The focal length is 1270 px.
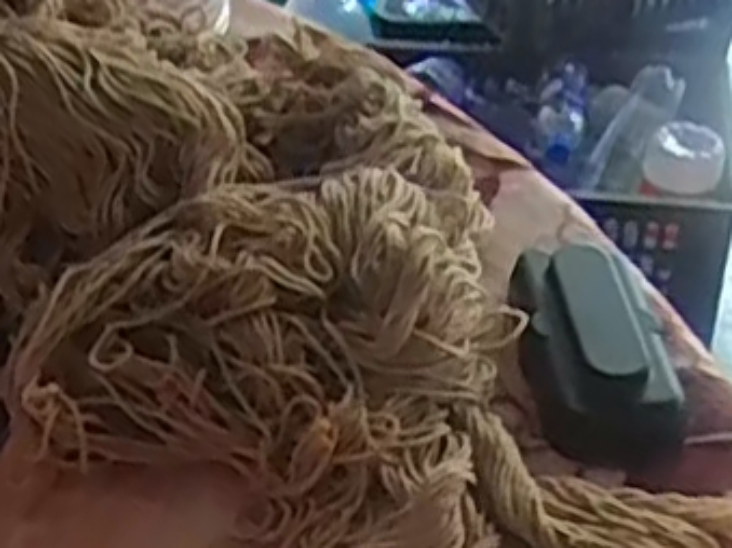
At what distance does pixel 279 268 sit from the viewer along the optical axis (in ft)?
1.449

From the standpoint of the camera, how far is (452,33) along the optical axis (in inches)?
64.88

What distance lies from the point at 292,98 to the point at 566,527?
24.1 cm

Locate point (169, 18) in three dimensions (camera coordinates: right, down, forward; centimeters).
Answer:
(-8.6, -11.1, 56.3)

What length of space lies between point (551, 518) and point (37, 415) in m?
0.174

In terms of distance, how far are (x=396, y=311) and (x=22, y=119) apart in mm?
155

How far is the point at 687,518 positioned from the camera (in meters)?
0.408

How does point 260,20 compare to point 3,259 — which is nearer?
point 3,259

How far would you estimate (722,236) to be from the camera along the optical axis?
1.408 m

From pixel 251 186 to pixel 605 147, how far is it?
42.42 inches

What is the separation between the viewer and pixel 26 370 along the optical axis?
1.423 feet

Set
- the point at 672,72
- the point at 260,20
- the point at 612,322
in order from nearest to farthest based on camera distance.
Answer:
the point at 612,322 < the point at 260,20 < the point at 672,72

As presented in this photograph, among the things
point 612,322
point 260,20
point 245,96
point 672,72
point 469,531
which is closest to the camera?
point 469,531

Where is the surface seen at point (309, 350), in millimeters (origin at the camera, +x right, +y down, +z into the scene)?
(-19, 27, 437)

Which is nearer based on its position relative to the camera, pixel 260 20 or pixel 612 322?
pixel 612 322

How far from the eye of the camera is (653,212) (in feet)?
4.635

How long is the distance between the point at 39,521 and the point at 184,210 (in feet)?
0.419

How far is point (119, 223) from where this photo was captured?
0.481 m

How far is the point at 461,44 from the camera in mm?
1627

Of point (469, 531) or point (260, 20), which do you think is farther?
point (260, 20)

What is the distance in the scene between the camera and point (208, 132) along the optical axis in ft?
1.600

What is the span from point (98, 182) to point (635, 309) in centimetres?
20.8

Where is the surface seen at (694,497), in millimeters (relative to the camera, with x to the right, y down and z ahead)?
(109, 74, 418)
